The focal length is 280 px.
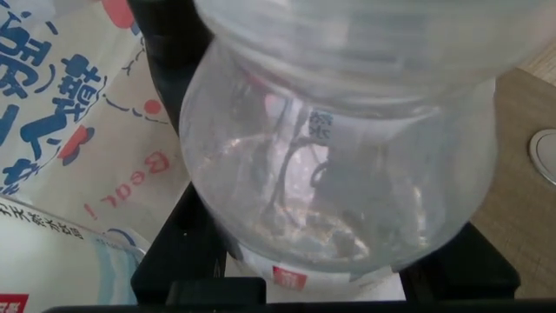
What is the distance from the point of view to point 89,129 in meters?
0.216

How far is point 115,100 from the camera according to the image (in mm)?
227

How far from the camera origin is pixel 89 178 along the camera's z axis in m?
0.207

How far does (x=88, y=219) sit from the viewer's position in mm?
198

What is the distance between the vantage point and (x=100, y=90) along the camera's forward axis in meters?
0.177

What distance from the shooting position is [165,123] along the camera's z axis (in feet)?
0.757

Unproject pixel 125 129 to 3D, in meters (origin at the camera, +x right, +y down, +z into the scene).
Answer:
(-0.120, -0.021, 0.223)

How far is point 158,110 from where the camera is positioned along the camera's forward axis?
0.765 feet

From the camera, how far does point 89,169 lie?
0.209 meters

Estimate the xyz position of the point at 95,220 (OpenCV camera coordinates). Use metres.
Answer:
(-0.128, 0.046, 0.199)

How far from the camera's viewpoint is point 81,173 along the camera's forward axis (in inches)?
8.13

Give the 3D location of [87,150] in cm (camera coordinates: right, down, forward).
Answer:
(-14.3, -0.3, 21.2)
